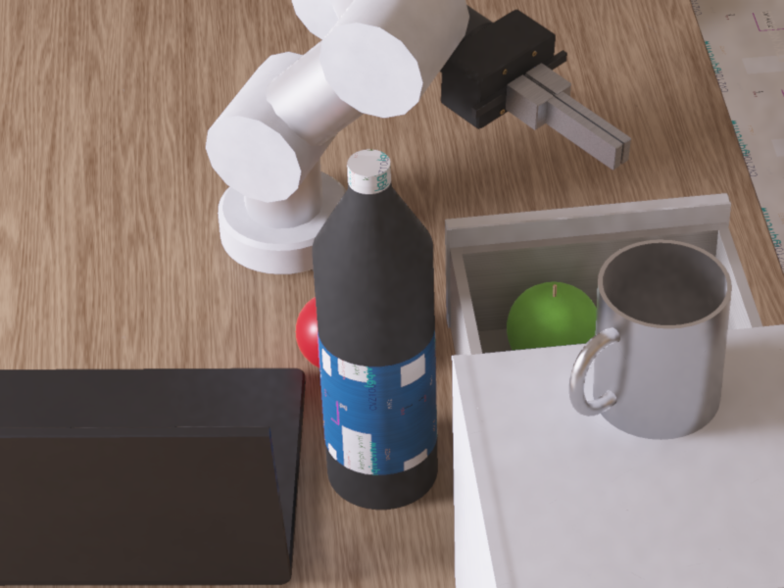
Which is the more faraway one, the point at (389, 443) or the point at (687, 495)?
The point at (389, 443)
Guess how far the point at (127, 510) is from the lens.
~1.57 metres
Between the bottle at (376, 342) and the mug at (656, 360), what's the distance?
~0.27 metres
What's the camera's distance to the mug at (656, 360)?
~1.38 metres
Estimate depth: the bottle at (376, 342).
~1.59 metres
